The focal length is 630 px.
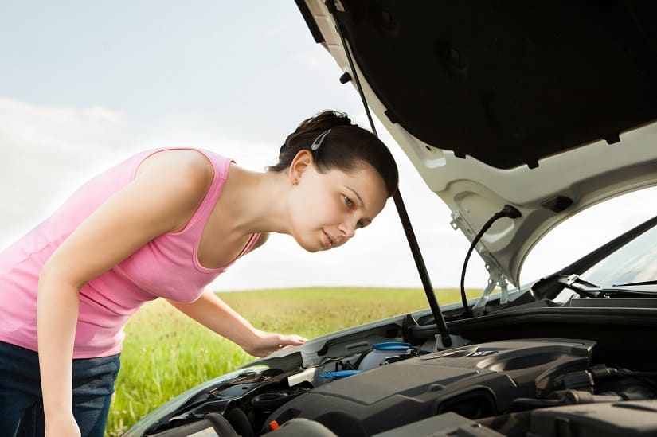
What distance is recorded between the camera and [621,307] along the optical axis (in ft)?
4.60

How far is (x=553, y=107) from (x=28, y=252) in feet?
4.18

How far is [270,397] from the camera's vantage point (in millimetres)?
1370

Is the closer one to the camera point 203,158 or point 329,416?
point 329,416

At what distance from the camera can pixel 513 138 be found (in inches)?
61.9

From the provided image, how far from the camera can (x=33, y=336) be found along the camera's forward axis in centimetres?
144

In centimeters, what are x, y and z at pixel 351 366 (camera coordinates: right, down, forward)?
(6, 39, 166)

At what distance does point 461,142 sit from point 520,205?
26 cm

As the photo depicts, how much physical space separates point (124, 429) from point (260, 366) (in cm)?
251

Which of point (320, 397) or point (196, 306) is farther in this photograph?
point (196, 306)

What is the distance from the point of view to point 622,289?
1592mm

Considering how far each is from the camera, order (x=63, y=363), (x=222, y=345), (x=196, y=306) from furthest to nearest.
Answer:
(x=222, y=345) → (x=196, y=306) → (x=63, y=363)

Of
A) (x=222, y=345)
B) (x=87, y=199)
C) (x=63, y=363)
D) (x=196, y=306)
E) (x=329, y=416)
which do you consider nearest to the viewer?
(x=329, y=416)

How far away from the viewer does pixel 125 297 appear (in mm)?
1527

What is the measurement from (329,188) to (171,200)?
332 millimetres

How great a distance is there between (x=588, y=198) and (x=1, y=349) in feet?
4.99

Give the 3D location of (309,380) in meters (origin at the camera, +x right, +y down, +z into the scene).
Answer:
(-0.05, 0.40, 1.55)

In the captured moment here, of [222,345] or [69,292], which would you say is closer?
[69,292]

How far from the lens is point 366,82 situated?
5.57 feet

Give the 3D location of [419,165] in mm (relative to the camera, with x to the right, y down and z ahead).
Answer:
(267, -157, 1846)

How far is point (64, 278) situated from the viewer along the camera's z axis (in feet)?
4.06

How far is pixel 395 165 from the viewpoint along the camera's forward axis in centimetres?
145

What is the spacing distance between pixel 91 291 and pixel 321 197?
597 millimetres
